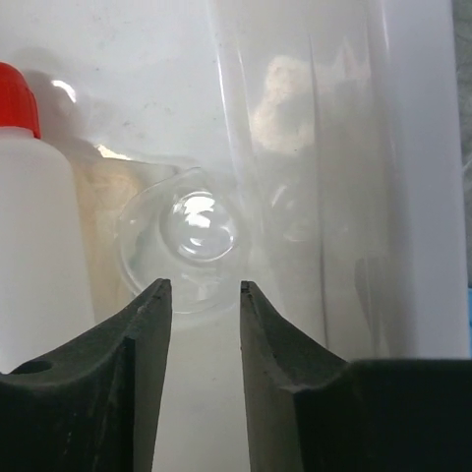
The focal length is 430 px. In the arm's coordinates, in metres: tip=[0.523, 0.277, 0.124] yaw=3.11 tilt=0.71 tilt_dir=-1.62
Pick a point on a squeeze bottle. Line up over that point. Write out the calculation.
Squeeze bottle: pixel (17, 269)
Where the gripper would land: (209, 236)
Error right in the picture ≈ -0.082 m
Error up in the picture ≈ -0.002 m
Picture right, in the arm's axes = (cos(yaw), sin(yaw)) = (cos(3.11), sin(3.11)) = (-1.000, 0.032)
Picture up, in the arm's axes = (-sin(yaw), cos(yaw)) = (-0.032, -1.000)
Move = error right × picture right + error up × picture up = -0.082 × (-1.000, 0.032) + (-0.002) × (-0.032, -1.000) = (0.082, -0.001) m
Target = tip + move = (0.523, 0.277) + (0.082, -0.001) = (0.605, 0.276) m
Distance to move = √(0.082² + (-0.001)²) = 0.082 m
Lined up already (within 0.02 m)? 0.082 ≥ 0.02, so no
